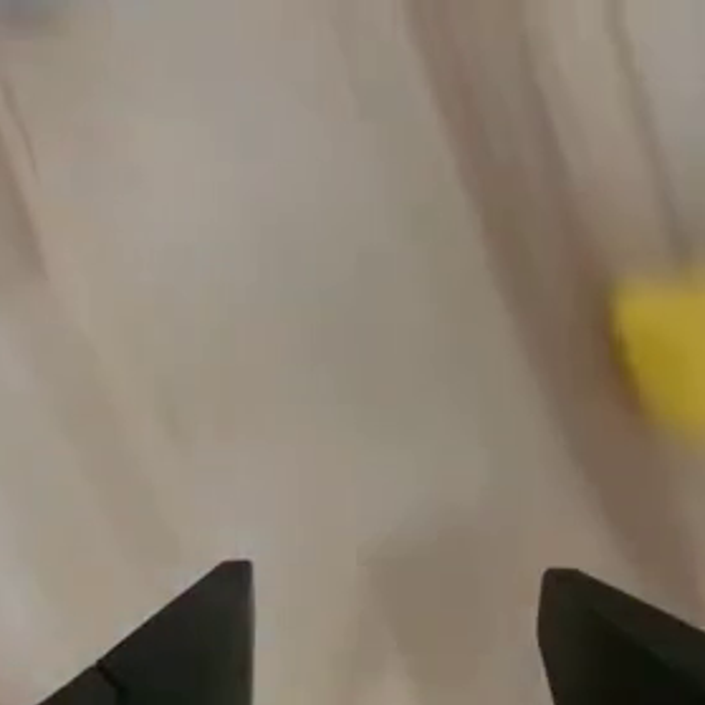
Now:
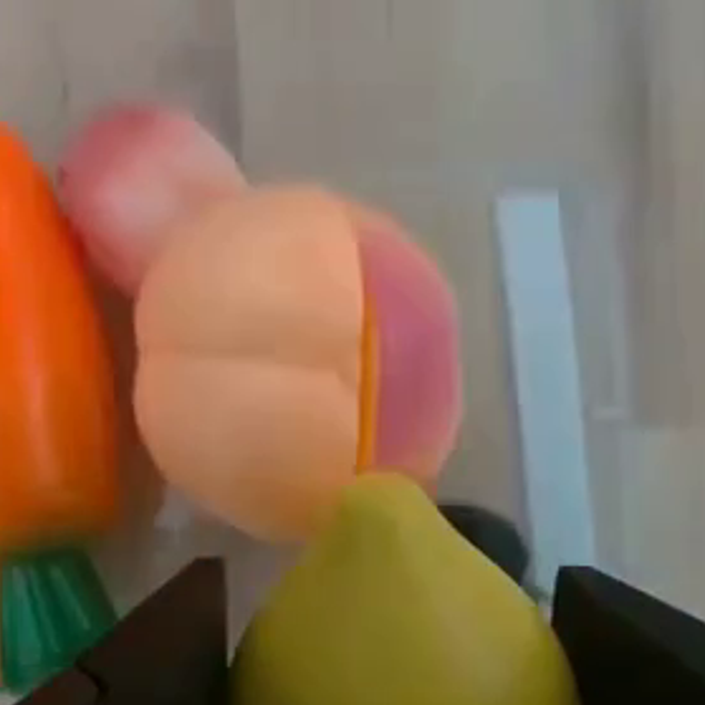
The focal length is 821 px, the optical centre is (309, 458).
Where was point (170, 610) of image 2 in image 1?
on the gripper
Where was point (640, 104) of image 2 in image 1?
out of view
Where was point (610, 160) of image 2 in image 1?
out of view
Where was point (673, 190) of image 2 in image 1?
out of view
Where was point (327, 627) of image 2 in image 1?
out of view
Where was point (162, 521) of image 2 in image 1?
out of view
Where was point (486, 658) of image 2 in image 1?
out of view
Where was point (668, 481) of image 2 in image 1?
out of view
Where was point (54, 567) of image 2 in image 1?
out of view
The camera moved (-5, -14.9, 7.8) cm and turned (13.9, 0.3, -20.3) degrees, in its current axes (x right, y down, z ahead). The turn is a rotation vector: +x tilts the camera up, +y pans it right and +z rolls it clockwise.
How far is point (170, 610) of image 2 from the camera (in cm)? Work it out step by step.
Same point in image 1: it moves with the camera, so can't triangulate
Depth ≈ 8.9 cm
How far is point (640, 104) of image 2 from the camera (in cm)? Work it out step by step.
Same point in image 1: out of view, so can't triangulate
Depth ≈ 15.5 cm
